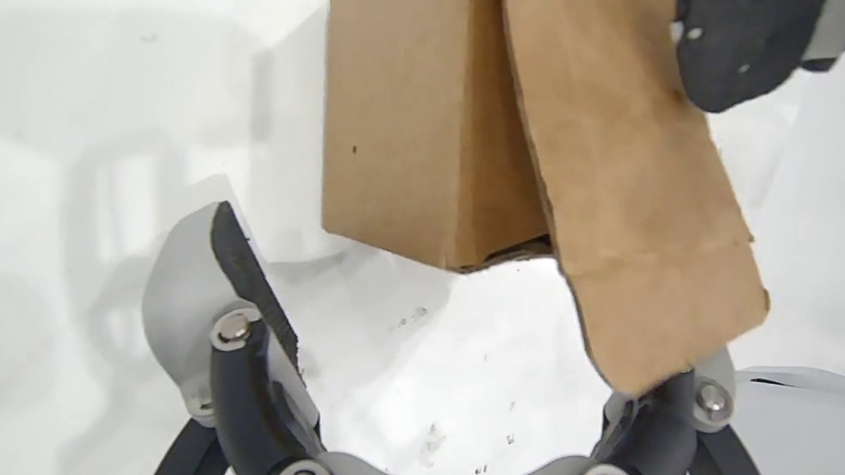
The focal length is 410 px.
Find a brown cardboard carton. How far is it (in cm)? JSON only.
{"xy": [507, 107], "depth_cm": 7.5}
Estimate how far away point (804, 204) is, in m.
2.346
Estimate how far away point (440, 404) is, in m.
0.177
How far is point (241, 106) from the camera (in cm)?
12.6
